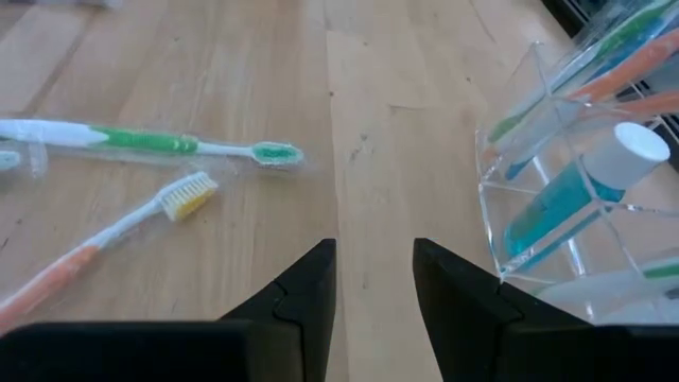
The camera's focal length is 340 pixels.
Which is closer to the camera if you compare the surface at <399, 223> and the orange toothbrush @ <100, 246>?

The orange toothbrush @ <100, 246> is closer to the camera.

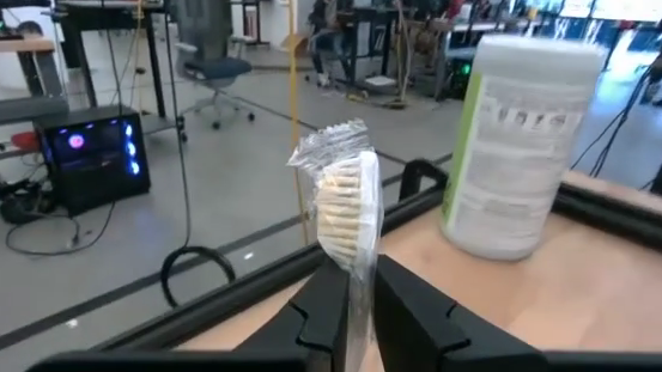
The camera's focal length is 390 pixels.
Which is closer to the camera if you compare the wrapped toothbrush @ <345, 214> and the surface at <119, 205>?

The wrapped toothbrush @ <345, 214> is closer to the camera.

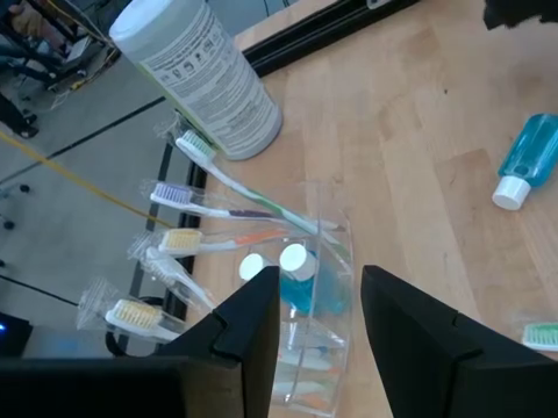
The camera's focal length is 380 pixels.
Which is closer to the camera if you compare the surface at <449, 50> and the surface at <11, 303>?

The surface at <449, 50> is closer to the camera.

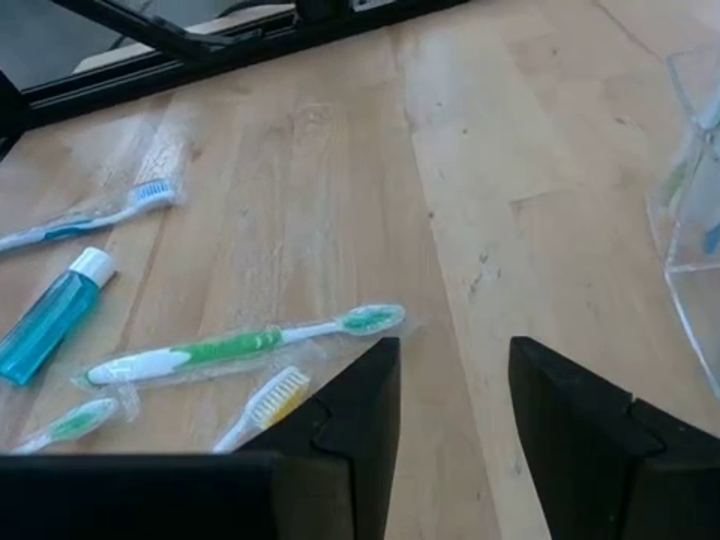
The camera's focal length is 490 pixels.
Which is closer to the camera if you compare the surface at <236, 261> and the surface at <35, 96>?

The surface at <236, 261> is closer to the camera.

